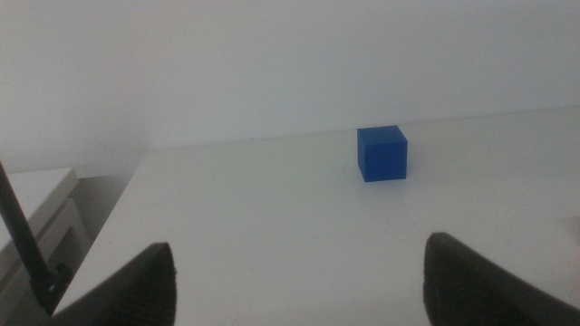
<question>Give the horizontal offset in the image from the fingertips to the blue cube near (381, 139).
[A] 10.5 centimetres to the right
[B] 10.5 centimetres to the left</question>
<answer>[A]</answer>
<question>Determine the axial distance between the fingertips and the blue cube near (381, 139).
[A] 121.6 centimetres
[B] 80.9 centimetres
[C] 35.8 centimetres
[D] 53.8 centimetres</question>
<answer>[C]</answer>
